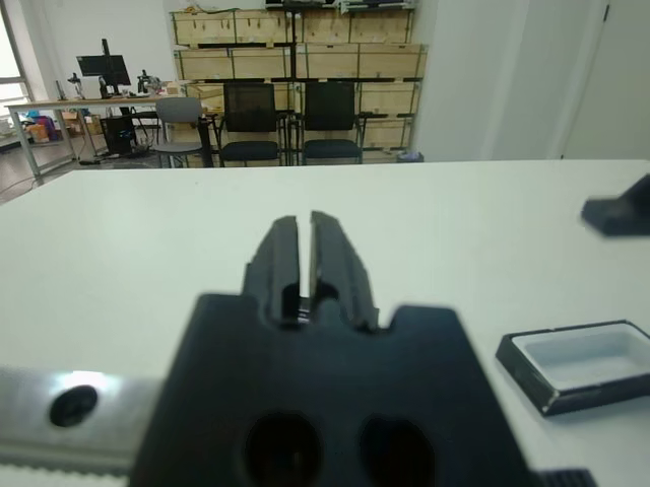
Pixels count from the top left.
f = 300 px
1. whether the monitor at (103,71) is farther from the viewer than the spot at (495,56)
Yes
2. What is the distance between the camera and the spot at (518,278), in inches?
12.4 in, roughly.
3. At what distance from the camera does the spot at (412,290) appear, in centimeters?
Somewhere near 29.9 cm.
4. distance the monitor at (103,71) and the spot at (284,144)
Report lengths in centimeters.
I'd say 216.5 cm.
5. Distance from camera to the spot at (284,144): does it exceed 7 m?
No
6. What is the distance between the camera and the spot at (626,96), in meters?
Maybe 1.719 m.
